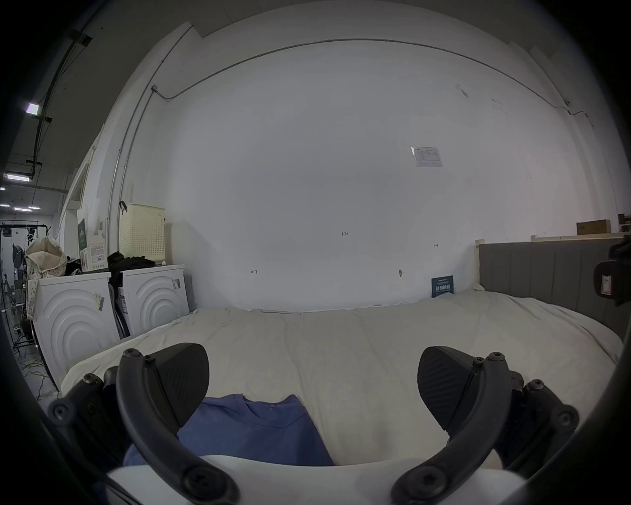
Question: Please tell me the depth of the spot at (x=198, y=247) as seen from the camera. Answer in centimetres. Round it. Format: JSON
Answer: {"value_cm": 136}

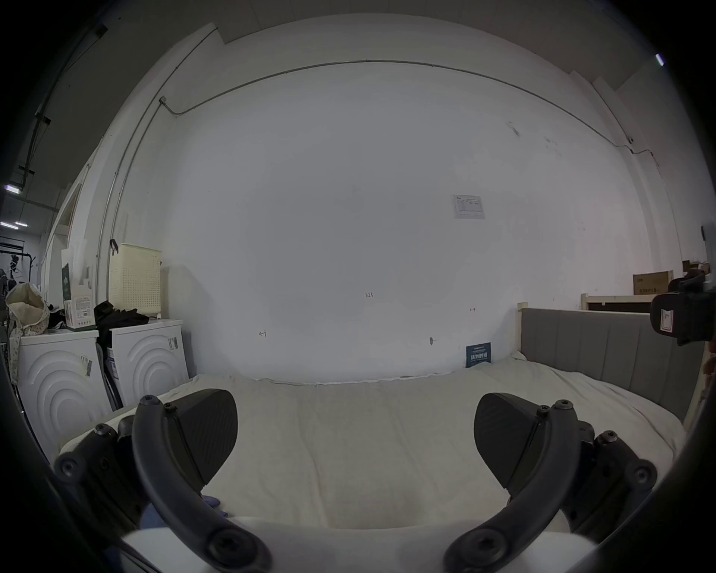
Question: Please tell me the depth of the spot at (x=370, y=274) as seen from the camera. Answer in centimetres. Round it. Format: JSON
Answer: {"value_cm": 117}

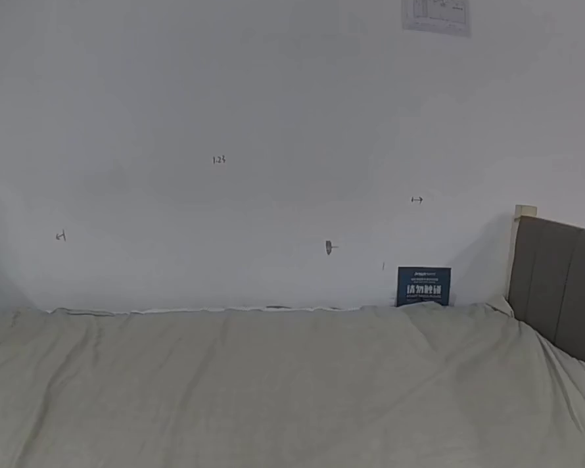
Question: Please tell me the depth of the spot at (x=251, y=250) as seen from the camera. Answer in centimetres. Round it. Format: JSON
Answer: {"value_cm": 119}

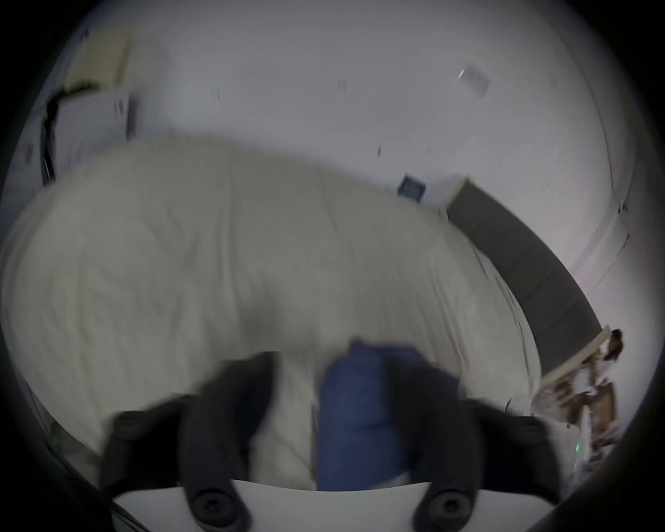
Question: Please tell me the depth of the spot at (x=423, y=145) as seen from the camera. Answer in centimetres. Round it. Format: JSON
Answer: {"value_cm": 94}

